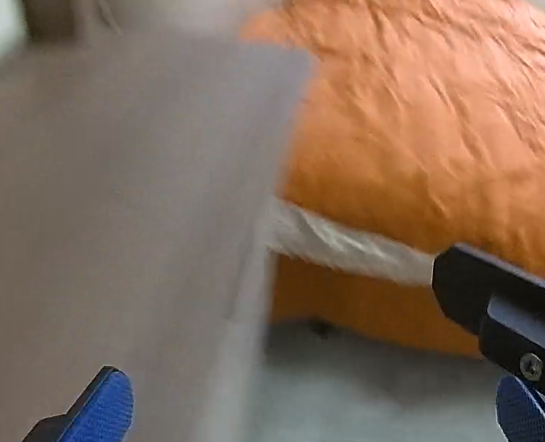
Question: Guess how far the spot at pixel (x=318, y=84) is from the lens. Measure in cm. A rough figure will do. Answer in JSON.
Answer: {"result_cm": 84}

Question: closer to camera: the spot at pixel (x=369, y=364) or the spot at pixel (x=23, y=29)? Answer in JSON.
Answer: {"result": "spot at pixel (x=23, y=29)"}

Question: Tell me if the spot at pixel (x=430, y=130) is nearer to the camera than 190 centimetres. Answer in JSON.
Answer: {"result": true}

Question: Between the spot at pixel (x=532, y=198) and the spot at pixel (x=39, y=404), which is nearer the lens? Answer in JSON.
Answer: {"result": "spot at pixel (x=39, y=404)"}

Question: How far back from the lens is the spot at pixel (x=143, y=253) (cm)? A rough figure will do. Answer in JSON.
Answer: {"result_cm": 19}

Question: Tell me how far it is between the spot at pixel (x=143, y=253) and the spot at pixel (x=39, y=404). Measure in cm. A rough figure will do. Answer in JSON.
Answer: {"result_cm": 8}

